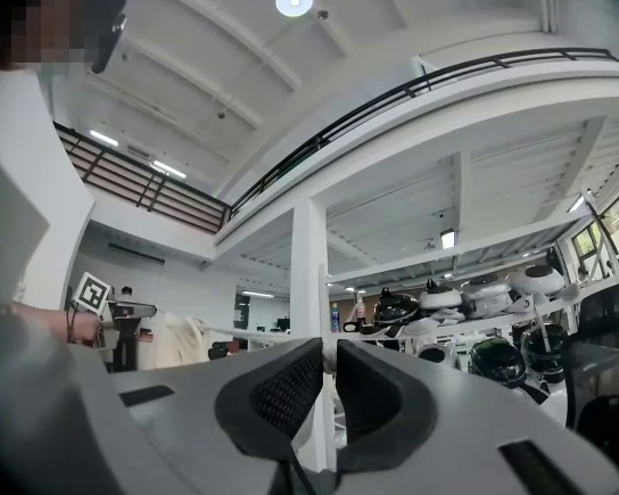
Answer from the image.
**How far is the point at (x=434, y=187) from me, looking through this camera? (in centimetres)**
around 165.9 centimetres

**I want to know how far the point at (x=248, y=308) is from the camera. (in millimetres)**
around 5852 millimetres

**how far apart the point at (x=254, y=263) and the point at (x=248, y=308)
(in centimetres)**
around 278.0 centimetres

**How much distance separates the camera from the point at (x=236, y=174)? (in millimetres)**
around 4449 millimetres

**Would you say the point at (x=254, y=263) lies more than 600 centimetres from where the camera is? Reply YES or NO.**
NO

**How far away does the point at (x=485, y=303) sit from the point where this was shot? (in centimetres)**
around 62.5 centimetres

